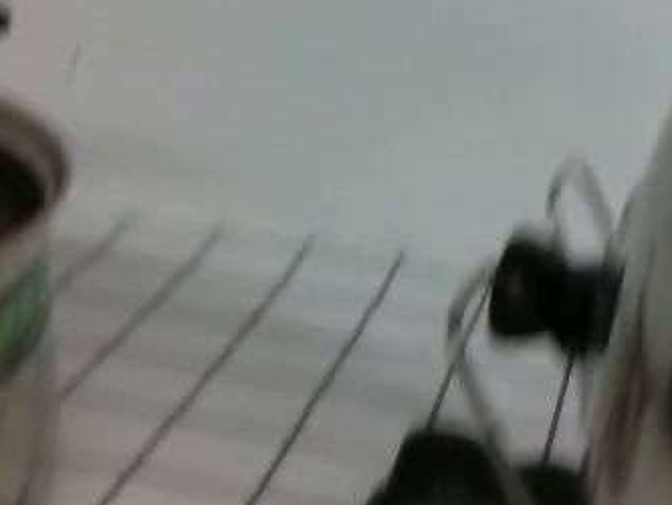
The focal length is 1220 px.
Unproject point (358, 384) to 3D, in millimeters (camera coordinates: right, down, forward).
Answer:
(11, 62, 580)

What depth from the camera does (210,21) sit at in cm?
59.8

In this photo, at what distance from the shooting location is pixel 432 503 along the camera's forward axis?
0.490 meters

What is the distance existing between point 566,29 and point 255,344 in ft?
0.698

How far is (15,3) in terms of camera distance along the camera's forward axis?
61.9cm

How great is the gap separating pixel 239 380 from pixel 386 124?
0.143 metres

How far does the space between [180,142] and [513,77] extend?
0.585 ft

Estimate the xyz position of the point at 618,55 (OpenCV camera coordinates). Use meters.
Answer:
(0.129, -0.090, 0.548)

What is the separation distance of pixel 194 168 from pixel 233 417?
151 mm

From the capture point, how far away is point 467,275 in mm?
636

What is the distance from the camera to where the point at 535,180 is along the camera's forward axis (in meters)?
0.595

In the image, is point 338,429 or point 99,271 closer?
point 338,429

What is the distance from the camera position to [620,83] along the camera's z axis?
1.822 feet

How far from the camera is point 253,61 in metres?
0.602

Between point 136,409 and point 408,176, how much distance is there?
0.174m

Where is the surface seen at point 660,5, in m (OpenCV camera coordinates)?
(0.144, -0.110, 0.530)

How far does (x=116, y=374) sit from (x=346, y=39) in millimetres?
189

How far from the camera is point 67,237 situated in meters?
0.678

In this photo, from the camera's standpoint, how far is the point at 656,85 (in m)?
0.554
